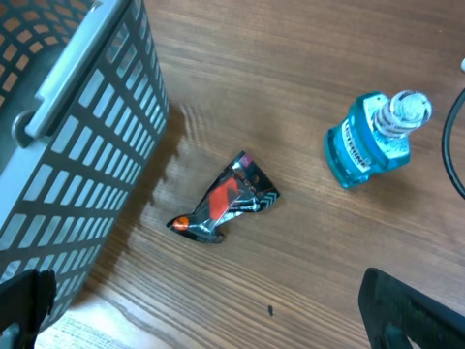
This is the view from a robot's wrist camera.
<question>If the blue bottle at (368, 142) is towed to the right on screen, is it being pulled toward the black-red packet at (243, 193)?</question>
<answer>No.</answer>
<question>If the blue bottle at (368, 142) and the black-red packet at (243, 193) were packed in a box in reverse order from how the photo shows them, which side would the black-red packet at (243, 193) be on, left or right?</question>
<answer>Right.</answer>
